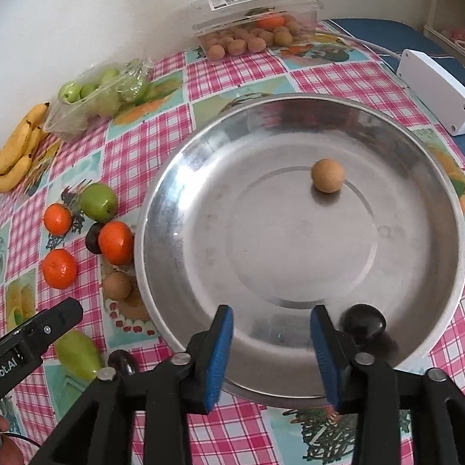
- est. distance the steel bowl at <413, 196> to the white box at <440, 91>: 14.8 cm.
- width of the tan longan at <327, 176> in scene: 2.6 cm.
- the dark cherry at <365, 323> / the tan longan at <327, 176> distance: 10.6 cm.
